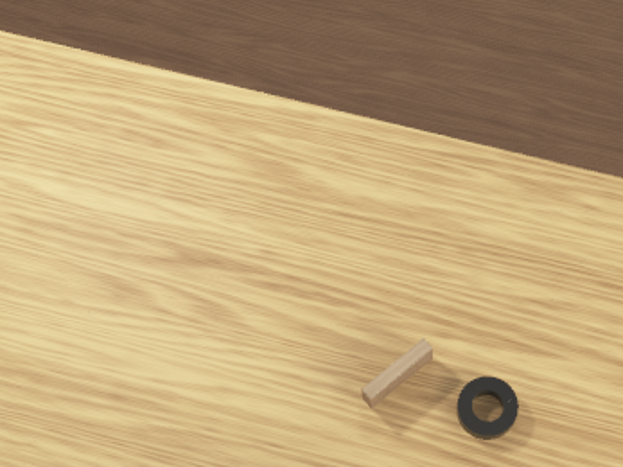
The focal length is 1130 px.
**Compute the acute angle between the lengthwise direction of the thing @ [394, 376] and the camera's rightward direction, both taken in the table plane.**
39 degrees

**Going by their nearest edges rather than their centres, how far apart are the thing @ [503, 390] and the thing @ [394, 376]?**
47 millimetres

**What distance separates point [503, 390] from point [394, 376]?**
113 millimetres

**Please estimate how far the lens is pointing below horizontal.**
67 degrees

